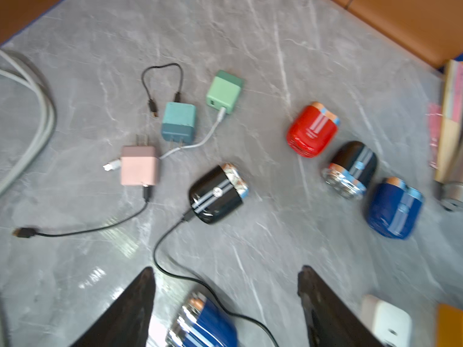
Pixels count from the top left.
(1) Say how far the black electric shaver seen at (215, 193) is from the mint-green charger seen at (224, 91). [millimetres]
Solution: Approximately 134 mm.
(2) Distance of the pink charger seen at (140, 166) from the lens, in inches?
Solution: Approximately 9.8 in.
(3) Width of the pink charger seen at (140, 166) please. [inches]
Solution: Approximately 1.7 in.
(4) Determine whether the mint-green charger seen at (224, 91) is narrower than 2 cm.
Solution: Nope.
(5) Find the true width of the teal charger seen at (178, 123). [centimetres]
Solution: Approximately 4.3 cm.
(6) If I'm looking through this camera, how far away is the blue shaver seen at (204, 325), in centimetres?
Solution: Approximately 20.8 cm.
